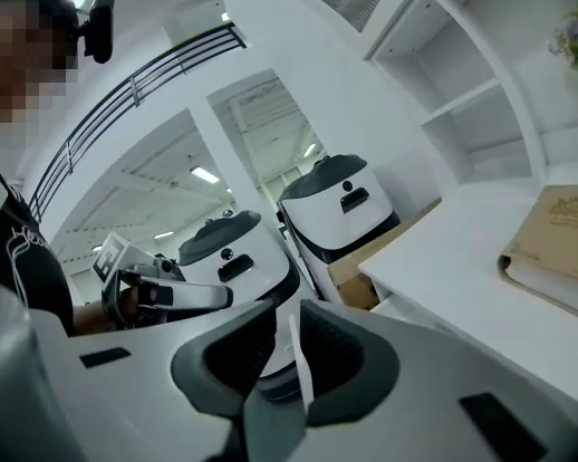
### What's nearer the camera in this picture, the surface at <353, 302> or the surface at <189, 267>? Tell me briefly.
It's the surface at <353, 302>.

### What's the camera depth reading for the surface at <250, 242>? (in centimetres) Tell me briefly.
I'd estimate 80.4 centimeters.

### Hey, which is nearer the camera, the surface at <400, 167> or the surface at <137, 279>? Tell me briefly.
The surface at <137, 279> is nearer.

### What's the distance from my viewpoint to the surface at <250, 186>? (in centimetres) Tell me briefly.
Looks like 149.7 centimeters.

